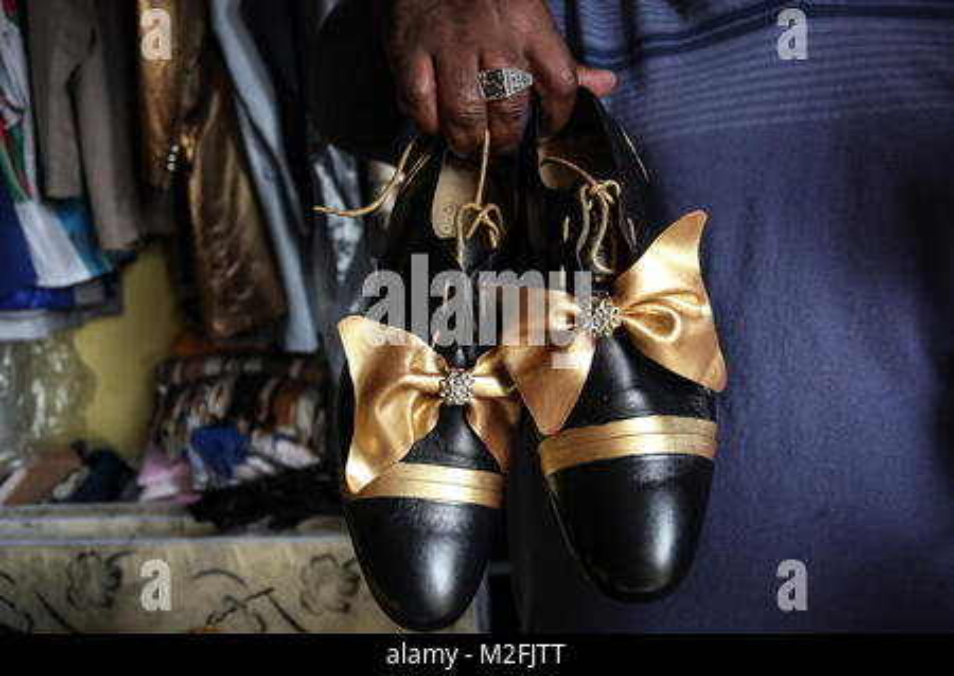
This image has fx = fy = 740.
- the shoe toe cap at (634, 520) depth (inches): 14.8
- the gold satin bow at (643, 314) camera range (inches): 15.8
- camera depth of the black dress shoe at (626, 361) (inches): 15.9
- camera range to the spot at (806, 357) (inches): 19.4
